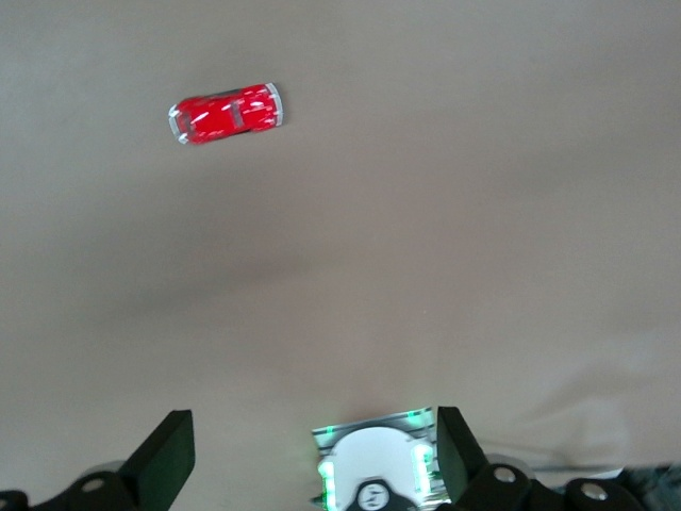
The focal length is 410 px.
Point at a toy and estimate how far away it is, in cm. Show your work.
Location: (202, 119)
Edges: (170, 125), (281, 103)
Size in pixels = sqrt((281 - 170)^2 + (125 - 103)^2) = 113 px
True size ≈ 12.7 cm
Distance from the camera = focal length * true size / size in pixels = 410 * 12.7 / 113 = 46.1 cm
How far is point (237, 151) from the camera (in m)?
0.469
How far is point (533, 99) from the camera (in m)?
0.452
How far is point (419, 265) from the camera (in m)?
0.539
